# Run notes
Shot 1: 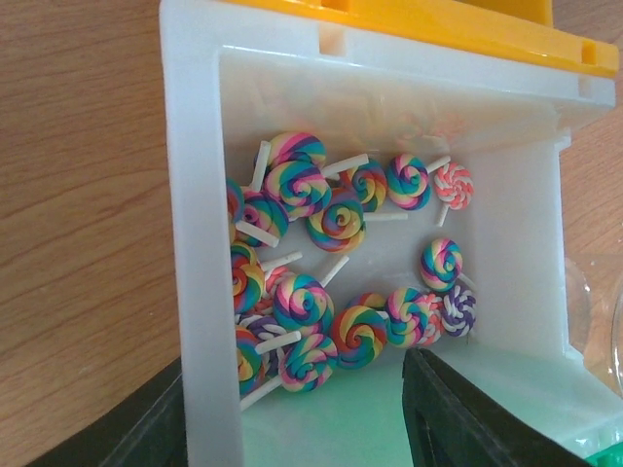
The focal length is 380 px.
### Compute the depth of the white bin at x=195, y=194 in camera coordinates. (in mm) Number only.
73

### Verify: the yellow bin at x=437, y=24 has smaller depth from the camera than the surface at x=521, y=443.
nope

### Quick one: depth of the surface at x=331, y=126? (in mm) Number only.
132

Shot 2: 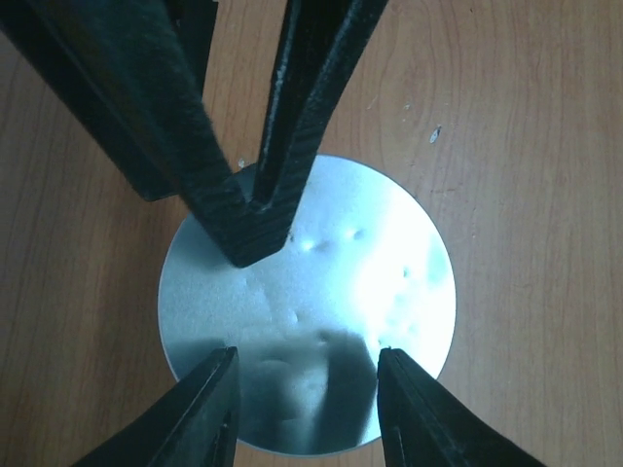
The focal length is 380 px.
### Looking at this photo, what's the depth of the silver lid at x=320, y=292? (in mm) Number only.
104

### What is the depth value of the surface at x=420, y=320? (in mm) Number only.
105

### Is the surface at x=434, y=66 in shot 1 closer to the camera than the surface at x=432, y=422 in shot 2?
nope

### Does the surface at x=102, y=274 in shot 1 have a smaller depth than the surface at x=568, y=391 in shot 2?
yep

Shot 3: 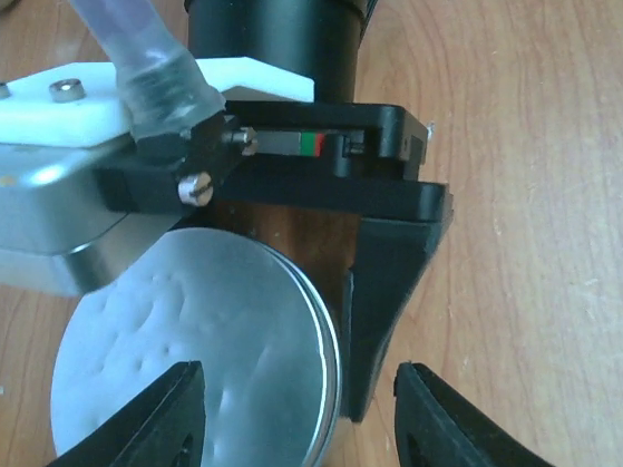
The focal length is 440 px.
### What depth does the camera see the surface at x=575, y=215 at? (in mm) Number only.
167

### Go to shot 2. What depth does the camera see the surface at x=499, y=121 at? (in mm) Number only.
190

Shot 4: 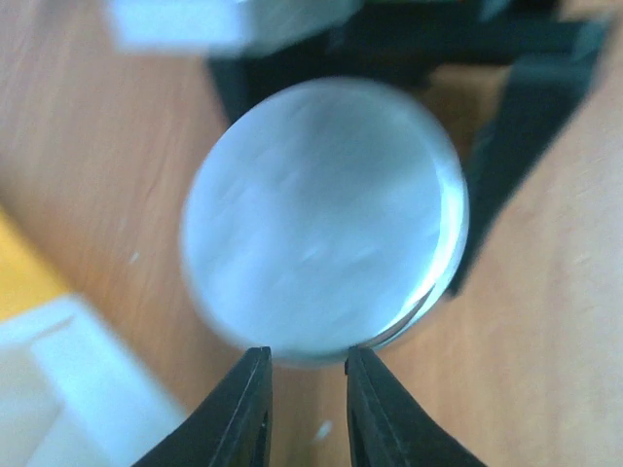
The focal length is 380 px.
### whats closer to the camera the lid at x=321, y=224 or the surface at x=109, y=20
lid at x=321, y=224

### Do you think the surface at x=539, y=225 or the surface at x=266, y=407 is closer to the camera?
surface at x=266, y=407

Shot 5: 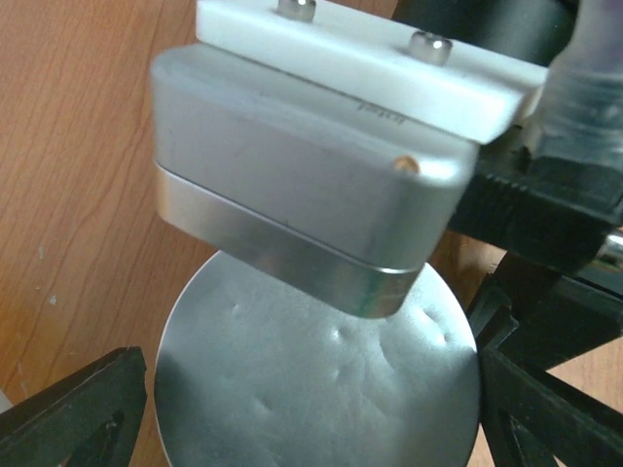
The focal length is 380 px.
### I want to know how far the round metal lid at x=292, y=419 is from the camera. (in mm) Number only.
91

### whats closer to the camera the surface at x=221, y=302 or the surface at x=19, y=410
surface at x=19, y=410

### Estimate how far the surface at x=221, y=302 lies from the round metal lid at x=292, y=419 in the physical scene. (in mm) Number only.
34

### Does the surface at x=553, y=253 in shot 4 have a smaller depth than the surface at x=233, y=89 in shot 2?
yep

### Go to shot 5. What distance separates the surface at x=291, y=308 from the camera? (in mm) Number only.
100

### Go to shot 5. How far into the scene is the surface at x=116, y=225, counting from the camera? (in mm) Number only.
179

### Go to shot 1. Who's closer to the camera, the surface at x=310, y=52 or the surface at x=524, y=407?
surface at x=310, y=52

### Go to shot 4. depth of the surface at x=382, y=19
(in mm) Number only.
110

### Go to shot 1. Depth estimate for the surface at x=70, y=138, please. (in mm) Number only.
131

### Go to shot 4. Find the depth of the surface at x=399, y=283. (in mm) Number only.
93

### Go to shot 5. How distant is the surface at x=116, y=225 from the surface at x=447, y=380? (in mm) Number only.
157

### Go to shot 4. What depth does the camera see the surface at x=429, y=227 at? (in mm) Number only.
94

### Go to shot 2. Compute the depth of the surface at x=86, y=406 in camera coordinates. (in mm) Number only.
156

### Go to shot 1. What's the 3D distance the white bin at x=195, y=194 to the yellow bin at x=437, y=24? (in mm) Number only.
74

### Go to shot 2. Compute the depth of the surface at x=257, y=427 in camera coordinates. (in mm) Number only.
98

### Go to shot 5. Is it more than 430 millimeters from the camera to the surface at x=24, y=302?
nope

